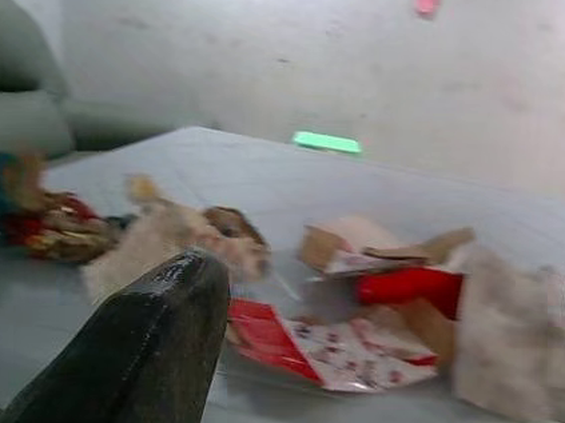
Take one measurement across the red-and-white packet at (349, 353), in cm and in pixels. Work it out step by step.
Real size ≈ 14.5 cm
Opposite edges: (239, 337), (436, 367)
Apparent size = √((436 - 239)² + (367 - 337)²) = 199 px
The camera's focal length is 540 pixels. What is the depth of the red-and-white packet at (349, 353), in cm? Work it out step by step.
Distance = focal length · real size / apparent size = 540 · 14.5 / 199 = 39.3 cm
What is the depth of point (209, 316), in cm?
9.1
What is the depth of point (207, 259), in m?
0.099
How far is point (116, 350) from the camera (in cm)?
6.5
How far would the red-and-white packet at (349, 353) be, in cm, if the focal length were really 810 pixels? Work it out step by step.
Distance = focal length · real size / apparent size = 810 · 14.5 / 199 = 59.0 cm
